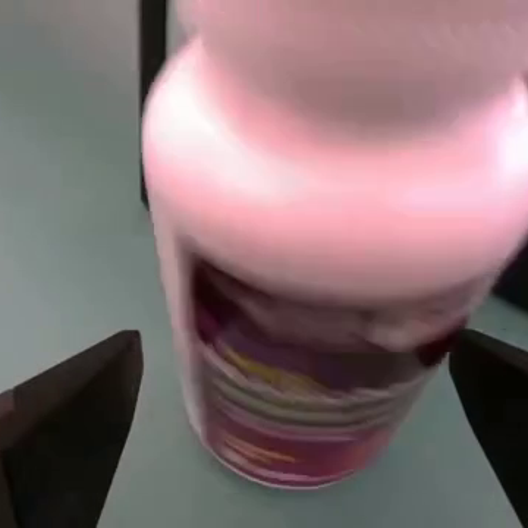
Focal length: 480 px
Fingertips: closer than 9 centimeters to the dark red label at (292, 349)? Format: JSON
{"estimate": true}
